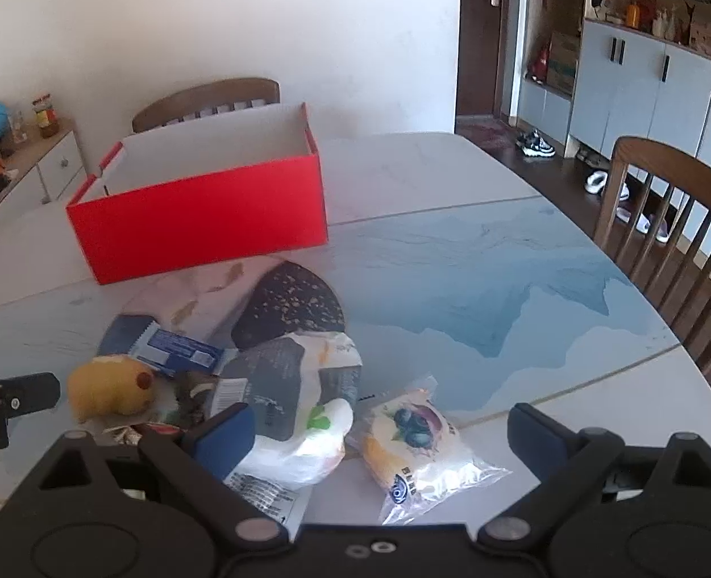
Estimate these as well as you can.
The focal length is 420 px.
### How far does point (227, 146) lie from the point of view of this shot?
Depth: 0.560 m.

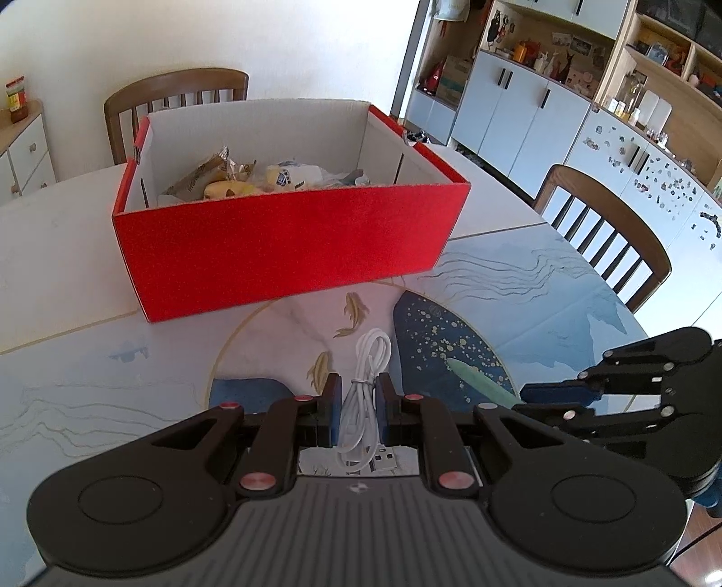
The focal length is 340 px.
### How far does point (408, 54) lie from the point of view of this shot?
Depth: 2.408 m.

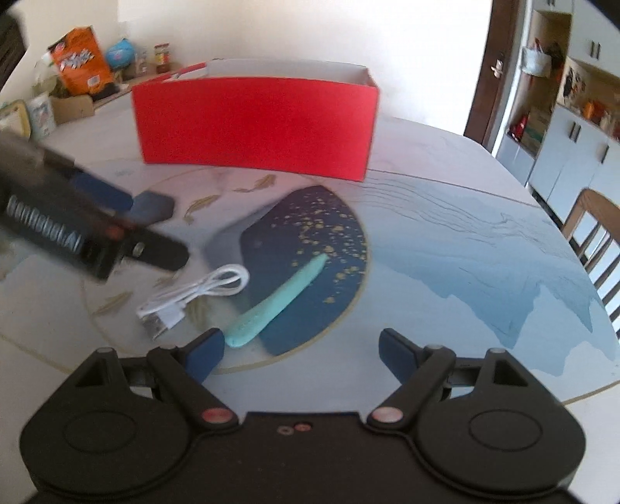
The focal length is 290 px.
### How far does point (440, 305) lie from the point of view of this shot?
Depth: 0.188 m.

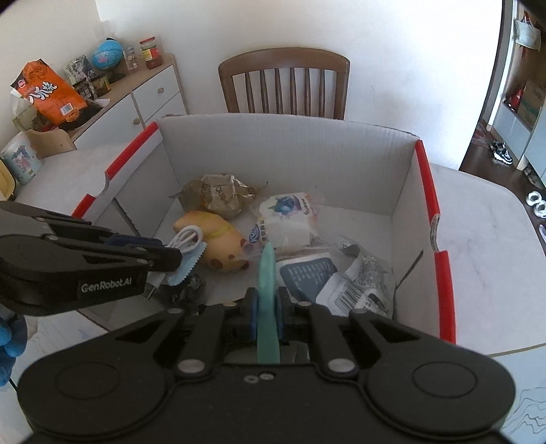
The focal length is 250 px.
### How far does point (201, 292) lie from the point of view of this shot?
Depth: 0.220 m.

